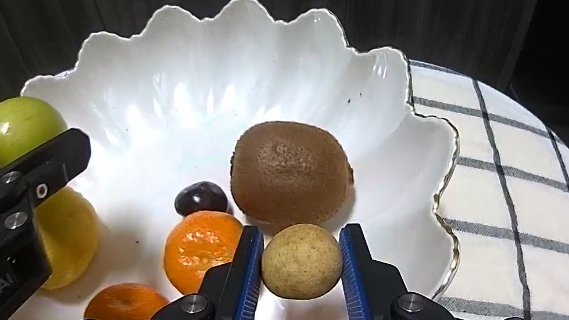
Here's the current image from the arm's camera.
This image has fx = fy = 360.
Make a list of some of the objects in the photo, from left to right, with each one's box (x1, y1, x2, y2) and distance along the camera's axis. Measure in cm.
- yellow round fruit: [35, 187, 100, 290]; 15.8 cm
- dark purple grape: [174, 181, 228, 216]; 19.0 cm
- brown kiwi fruit: [231, 121, 353, 226]; 17.0 cm

